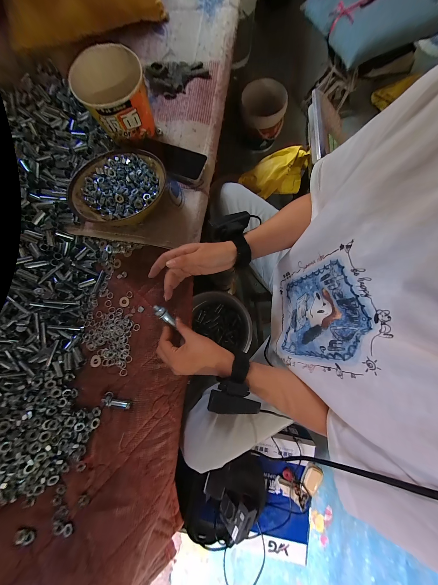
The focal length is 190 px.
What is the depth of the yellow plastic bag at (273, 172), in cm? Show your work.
Opposite edges: (254, 193), (308, 152)
Actual span ≈ 24.7 cm
Span in pixels = √((308 - 254)² + (193 - 152)²) = 68 px
Depth = focal length · actual span / span in pixels = 190 · 24.7 / 68 = 69.0 cm
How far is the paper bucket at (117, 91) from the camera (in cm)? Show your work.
Opposite edges: (113, 43), (113, 138)
Actual span ≈ 21.1 cm
Span in pixels = 138 - 43 = 95 px
Depth = focal length · actual span / span in pixels = 190 · 21.1 / 95 = 42.2 cm
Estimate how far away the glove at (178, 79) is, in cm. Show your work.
Opposite edges: (145, 77), (211, 77)
Actual span ≈ 17.6 cm
Span in pixels = 211 - 145 = 66 px
Depth = focal length · actual span / span in pixels = 190 · 17.6 / 66 = 50.7 cm
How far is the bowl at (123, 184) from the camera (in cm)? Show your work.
Opposite edges: (68, 189), (164, 189)
Actual span ≈ 20.6 cm
Span in pixels = 164 - 68 = 96 px
Depth = focal length · actual span / span in pixels = 190 · 20.6 / 96 = 40.8 cm
